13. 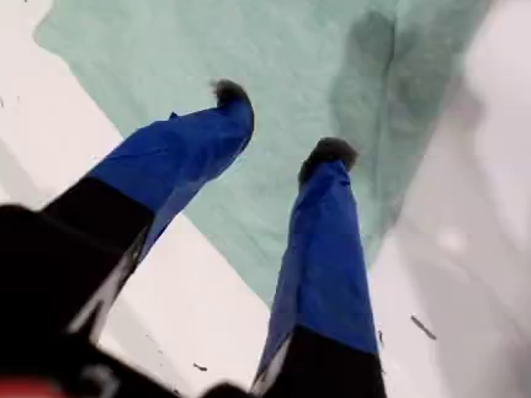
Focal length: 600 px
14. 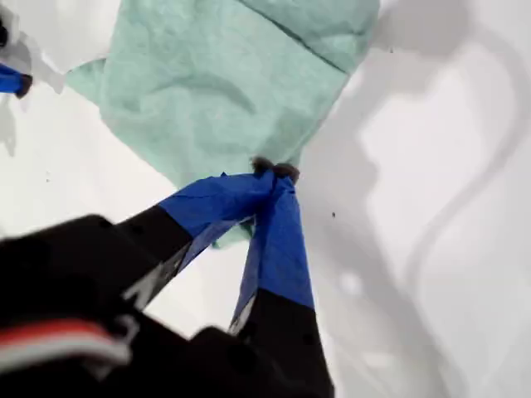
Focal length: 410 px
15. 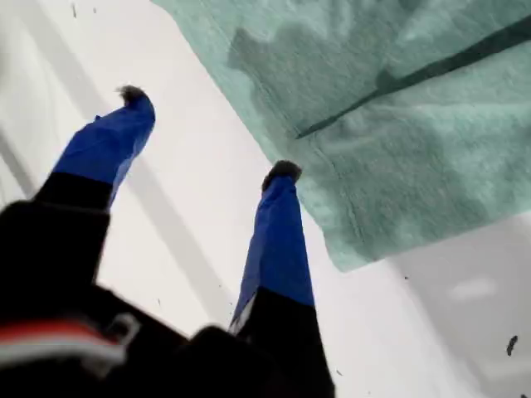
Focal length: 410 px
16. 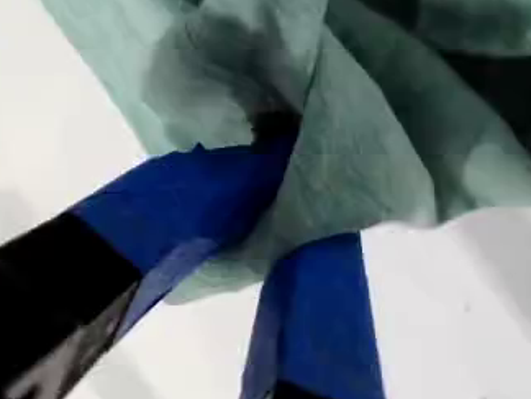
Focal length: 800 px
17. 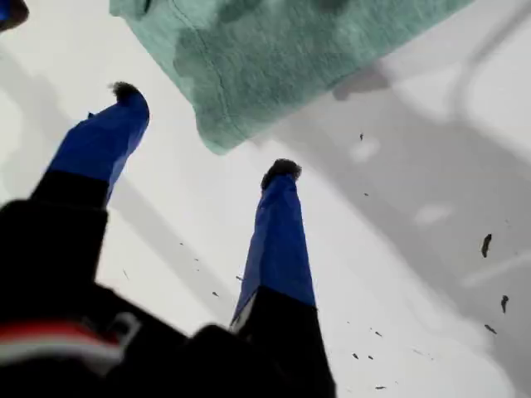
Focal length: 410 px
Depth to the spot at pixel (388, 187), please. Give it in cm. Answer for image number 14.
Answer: 25.5 centimetres
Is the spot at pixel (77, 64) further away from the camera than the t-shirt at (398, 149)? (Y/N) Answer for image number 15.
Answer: Y
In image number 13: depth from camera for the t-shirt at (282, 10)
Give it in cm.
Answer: 31.4 centimetres
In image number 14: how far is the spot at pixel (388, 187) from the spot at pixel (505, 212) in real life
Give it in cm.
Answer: 6.3 centimetres
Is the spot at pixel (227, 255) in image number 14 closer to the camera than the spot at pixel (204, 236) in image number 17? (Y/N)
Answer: N
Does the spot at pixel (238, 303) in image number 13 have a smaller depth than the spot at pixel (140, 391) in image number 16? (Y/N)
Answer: N
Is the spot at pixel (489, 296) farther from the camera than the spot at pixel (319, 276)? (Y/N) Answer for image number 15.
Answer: N
